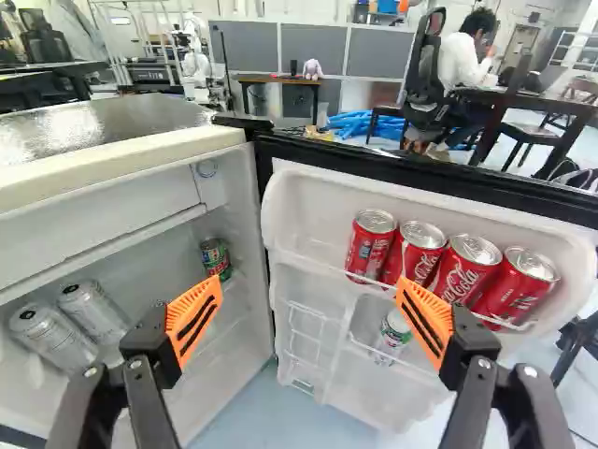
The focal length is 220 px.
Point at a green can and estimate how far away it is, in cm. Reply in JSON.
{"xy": [215, 252], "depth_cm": 52.7}
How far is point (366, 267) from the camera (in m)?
0.307
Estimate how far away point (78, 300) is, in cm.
37.7
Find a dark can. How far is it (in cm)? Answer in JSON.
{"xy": [528, 275], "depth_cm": 22.8}
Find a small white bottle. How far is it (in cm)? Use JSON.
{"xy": [395, 336], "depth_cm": 37.2}
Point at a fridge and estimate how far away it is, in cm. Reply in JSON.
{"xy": [117, 212], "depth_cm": 32.2}
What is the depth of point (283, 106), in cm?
316.0
